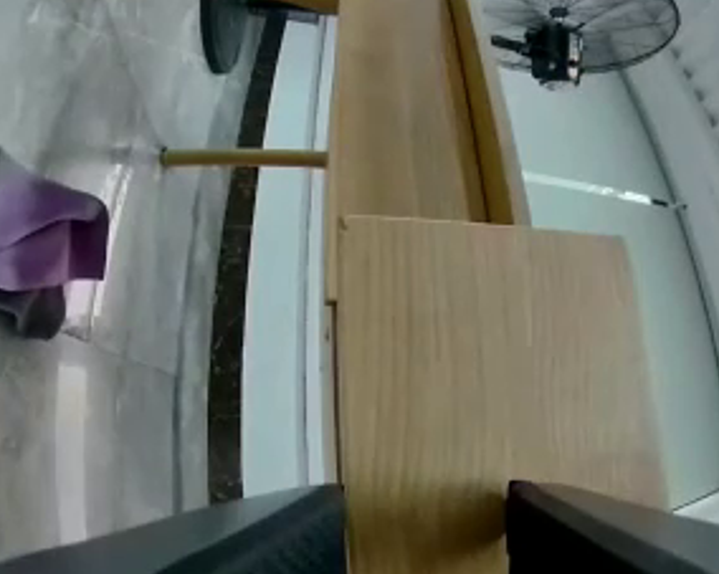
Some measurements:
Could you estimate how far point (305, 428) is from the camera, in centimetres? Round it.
Around 114 centimetres.
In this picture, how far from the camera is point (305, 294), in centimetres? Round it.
Around 129 centimetres.
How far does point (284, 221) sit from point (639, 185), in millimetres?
Around 2231 millimetres.
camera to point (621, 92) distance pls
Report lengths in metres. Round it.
Around 2.41 metres.
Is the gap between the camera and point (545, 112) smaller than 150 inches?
Yes.
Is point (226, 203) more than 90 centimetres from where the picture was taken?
Yes.
